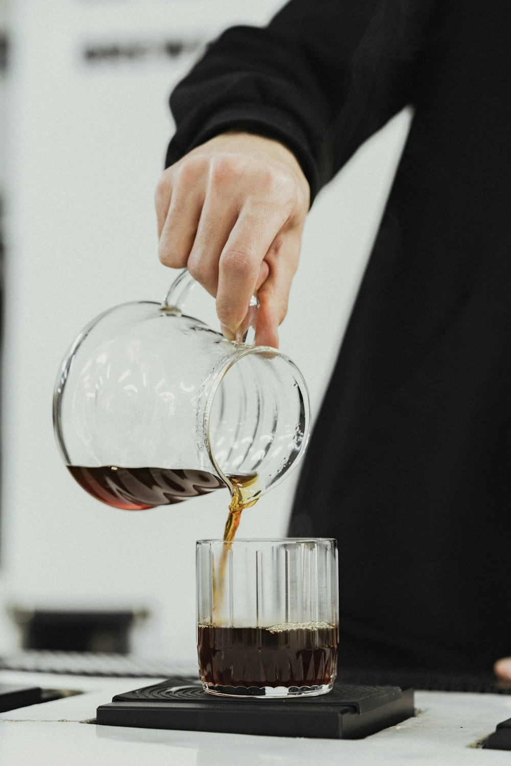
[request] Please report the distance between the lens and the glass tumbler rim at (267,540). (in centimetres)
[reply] The glass tumbler rim at (267,540) lies at roughly 80.0 cm from the camera.
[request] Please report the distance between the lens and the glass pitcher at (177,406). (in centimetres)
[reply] The glass pitcher at (177,406) lies at roughly 83.6 cm from the camera.
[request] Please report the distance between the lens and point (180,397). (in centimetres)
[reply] Point (180,397) lies at roughly 83.8 cm from the camera.
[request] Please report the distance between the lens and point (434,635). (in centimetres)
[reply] Point (434,635) lies at roughly 112.6 cm from the camera.
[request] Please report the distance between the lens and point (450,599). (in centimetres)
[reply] Point (450,599) lies at roughly 113.7 cm from the camera.
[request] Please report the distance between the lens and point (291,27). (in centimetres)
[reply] Point (291,27) lies at roughly 110.1 cm from the camera.
